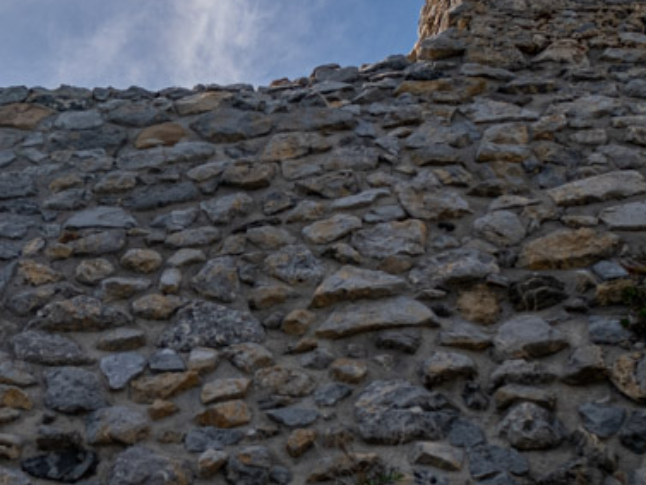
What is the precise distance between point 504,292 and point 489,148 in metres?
0.76

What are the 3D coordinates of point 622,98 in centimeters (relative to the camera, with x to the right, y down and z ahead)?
(113, -55, 422)

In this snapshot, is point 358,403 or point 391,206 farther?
point 391,206

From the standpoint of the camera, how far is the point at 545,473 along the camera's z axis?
290cm

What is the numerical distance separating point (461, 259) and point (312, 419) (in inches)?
32.2

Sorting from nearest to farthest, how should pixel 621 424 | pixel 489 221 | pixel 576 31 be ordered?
pixel 621 424 < pixel 489 221 < pixel 576 31

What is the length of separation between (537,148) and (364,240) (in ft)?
2.70

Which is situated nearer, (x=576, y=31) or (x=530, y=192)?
(x=530, y=192)

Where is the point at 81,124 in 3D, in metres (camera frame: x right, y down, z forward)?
(-0.99, -0.48, 4.25)

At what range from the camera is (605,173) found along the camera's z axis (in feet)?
12.7

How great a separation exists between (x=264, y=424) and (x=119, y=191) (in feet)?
4.16

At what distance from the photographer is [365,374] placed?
3173 millimetres

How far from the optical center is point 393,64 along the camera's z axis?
4.50m

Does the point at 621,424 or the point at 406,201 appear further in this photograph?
the point at 406,201

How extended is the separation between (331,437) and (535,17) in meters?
2.44

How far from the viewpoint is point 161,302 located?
3.44m

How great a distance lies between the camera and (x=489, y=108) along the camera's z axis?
4214 millimetres

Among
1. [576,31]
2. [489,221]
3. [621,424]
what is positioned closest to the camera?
[621,424]

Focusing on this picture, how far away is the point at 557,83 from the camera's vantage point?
14.2ft

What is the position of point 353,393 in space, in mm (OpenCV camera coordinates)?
(83, 437, 3130)

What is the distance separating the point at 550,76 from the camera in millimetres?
4368

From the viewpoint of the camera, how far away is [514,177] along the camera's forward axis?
391 centimetres

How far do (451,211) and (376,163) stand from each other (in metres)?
0.38
